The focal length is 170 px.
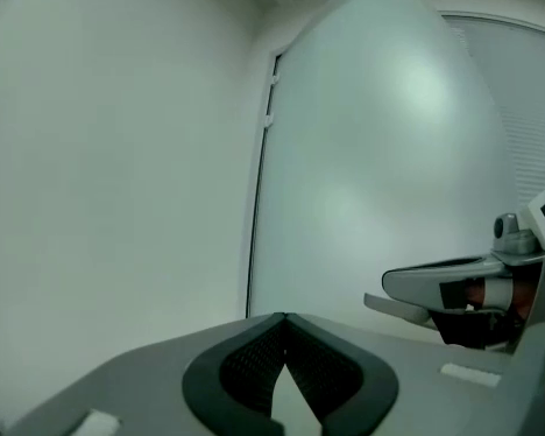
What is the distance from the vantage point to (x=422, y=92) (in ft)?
1.529

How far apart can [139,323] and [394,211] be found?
3.196 ft

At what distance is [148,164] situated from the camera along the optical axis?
55.0cm

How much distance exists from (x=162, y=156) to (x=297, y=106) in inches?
25.85

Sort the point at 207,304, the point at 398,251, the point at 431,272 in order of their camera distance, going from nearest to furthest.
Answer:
1. the point at 431,272
2. the point at 398,251
3. the point at 207,304

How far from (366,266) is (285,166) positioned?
0.538 m

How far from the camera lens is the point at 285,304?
0.670 metres

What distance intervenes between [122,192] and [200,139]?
376 millimetres

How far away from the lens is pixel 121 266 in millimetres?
473

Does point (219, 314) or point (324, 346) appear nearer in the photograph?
point (324, 346)

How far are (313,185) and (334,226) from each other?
189 millimetres

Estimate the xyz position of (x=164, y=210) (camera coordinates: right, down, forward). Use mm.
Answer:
(-395, -33, 597)

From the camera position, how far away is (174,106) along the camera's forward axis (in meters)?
0.606

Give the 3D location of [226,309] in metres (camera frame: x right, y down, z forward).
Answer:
(-0.221, 0.426, 0.750)

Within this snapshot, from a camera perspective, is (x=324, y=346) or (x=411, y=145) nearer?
(x=324, y=346)

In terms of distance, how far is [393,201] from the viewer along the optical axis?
0.511 meters

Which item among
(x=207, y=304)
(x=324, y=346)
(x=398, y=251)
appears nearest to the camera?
(x=324, y=346)

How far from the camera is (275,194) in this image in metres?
0.796

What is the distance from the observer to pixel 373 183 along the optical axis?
0.558m

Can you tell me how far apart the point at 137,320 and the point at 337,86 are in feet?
4.148

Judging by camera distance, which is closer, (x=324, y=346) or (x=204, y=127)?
(x=324, y=346)

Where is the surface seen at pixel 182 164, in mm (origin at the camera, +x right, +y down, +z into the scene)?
(-353, -211, 646)

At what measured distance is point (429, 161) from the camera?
45.2 cm
